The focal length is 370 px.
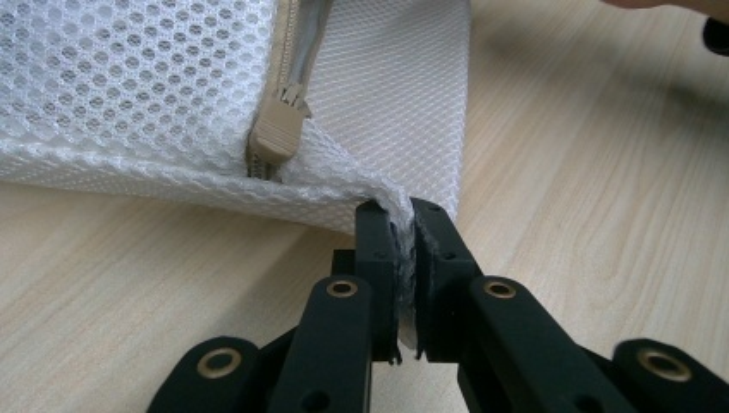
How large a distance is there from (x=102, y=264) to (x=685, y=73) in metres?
0.32

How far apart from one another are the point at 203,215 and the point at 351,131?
66 mm

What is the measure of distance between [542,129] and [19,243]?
0.21 meters

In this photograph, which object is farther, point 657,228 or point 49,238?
point 657,228

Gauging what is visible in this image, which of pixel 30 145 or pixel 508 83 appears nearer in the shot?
pixel 30 145

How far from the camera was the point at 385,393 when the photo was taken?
11.3 cm

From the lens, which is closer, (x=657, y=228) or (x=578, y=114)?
(x=657, y=228)

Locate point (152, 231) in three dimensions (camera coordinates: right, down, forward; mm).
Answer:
(-70, 8, 122)

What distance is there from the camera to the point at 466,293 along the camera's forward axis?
7.1 cm

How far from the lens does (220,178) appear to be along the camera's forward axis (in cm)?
9.5

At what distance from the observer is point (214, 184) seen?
3.73 inches

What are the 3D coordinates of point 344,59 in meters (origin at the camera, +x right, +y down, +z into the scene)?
(-0.008, -0.069, 0.175)

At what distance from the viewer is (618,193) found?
0.563 feet

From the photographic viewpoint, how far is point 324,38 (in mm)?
178

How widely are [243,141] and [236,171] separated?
0.01 meters

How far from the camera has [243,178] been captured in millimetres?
95

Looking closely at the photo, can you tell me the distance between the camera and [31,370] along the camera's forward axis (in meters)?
0.10
